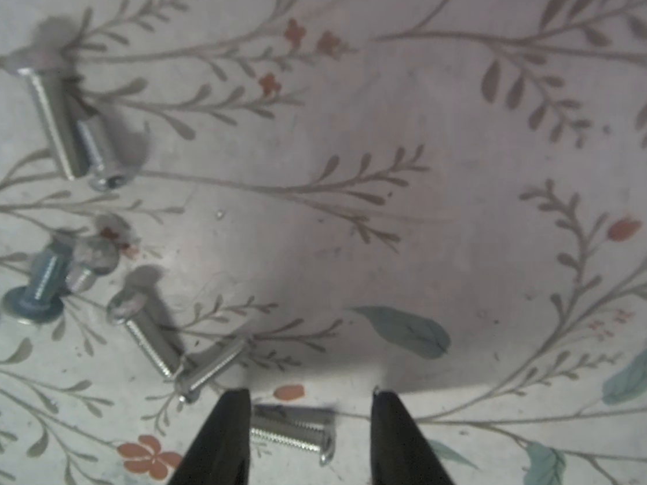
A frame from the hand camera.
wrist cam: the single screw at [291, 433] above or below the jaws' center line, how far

1.6 cm down.

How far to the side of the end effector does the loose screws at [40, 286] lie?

6.0 cm left.

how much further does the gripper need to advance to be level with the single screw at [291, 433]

0.6 cm.

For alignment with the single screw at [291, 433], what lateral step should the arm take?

0.5 cm left.

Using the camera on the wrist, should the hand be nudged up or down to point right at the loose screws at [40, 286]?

Up.

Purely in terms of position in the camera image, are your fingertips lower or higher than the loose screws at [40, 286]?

Lower.

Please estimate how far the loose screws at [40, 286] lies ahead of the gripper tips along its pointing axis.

0.6 cm.

